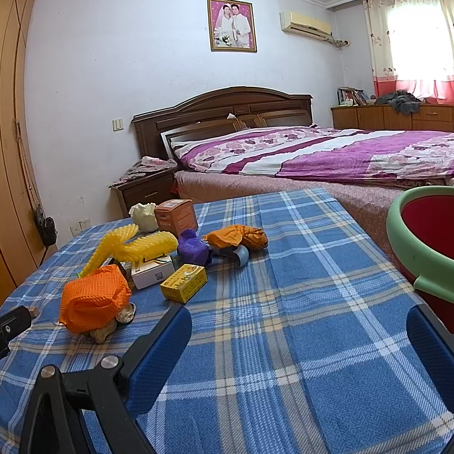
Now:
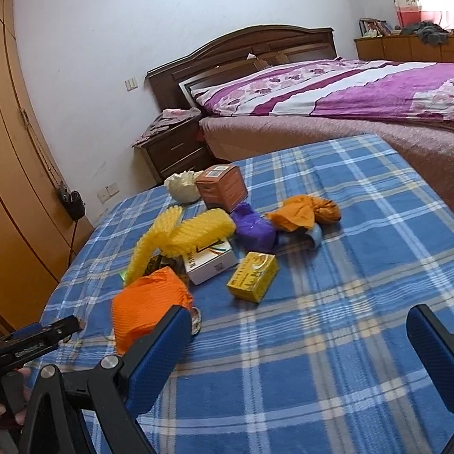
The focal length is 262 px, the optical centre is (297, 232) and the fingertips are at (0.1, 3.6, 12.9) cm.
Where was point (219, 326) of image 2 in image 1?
[148, 318]
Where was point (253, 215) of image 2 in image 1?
[194, 239]
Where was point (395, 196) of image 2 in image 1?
[323, 231]
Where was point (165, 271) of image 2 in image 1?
[113, 266]
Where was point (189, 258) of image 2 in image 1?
[136, 265]
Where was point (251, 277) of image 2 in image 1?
[180, 280]
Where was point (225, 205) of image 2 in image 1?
[175, 232]
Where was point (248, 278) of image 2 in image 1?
[178, 281]
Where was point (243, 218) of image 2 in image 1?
[186, 240]
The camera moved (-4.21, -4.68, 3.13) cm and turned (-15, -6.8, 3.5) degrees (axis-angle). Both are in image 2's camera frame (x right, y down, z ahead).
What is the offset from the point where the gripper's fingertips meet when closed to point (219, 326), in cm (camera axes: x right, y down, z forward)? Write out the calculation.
Same point in image 1: (148, 318)
Lens distortion: too large to triangulate
Depth ~ 19.6 cm
Right of the camera ~ -6.4 cm
Down from the camera ~ 7.6 cm
Offset = (right, down, depth) - fingertips = (-6.4, 7.6, 19.6) - (0.1, 3.6, 12.9) = (-6.5, 4.0, 6.7) cm
Is that point where the fingertips would close? no
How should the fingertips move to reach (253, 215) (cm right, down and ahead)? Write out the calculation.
Same point in image 1: (194, 239)
Lens distortion: small
With the camera's turn undone = (194, 239) rotated by (15, 6.8, -3.5) degrees = (225, 176)
Parallax in y = 176 - 215 = -39 px
Pixels from centre = 176 - 232 = -56 px
Depth = (focal length * move down - pixels from centre * move ahead) / parallax = (262 * (-4.68) - (-56) * 3.13) / (-39) = (-1226.16 - (-175.28)) / (-39) = -1050.88 / (-39) = 26.9 cm
Right of the camera = (x - centre x) * depth / focal length = (253 - 297) * 26.9 / 262 = -4.5 cm
Down from the camera = (y - centre y) * depth / focal length = (215 - 232) * 26.9 / 262 = -1.7 cm
Offset = (right, down, depth) - fingertips = (-4.5, -1.7, 26.9) - (0.1, 3.6, 12.9) = (-4.6, -5.3, 14.0) cm
Is that point where the fingertips would close? no
